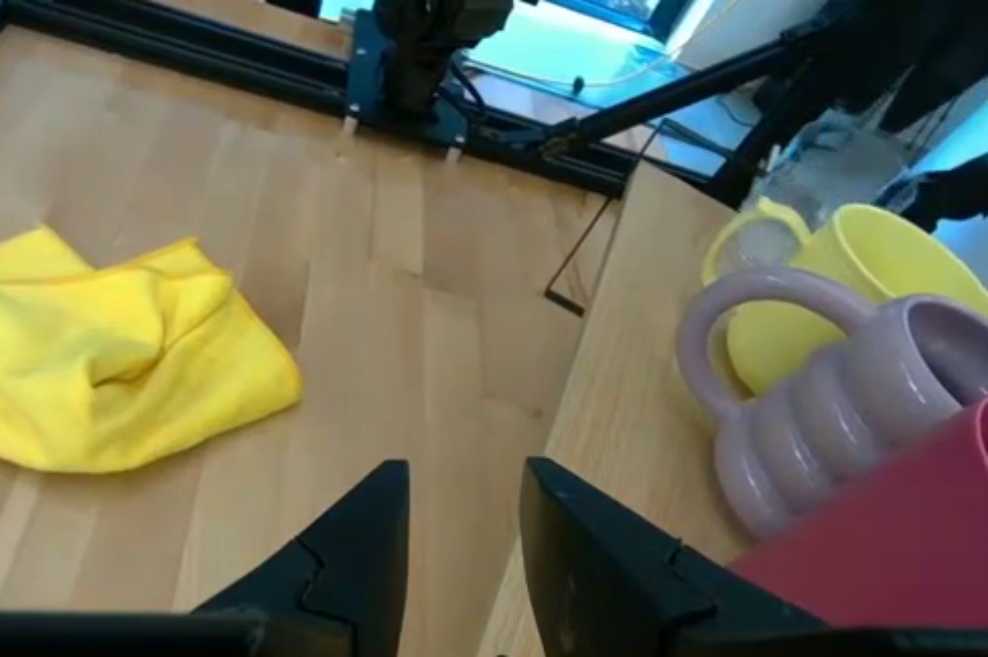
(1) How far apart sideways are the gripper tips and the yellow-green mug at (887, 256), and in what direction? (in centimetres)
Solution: Right: 23.9 centimetres.
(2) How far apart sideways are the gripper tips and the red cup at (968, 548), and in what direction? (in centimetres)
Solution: Right: 13.1 centimetres.
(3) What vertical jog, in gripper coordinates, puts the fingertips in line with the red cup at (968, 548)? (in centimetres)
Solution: Down: 4.2 centimetres.
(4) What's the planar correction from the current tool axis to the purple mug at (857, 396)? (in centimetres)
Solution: Right: 15.7 centimetres, then down: 3.6 centimetres.
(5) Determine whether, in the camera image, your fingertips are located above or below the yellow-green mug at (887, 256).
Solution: Below.
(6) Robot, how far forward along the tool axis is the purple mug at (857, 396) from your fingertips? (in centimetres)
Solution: 12.8 centimetres.
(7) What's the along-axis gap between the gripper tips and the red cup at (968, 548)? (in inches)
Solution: 1.6 inches.
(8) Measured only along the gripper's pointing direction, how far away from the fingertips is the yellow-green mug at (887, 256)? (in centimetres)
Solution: 24.2 centimetres.
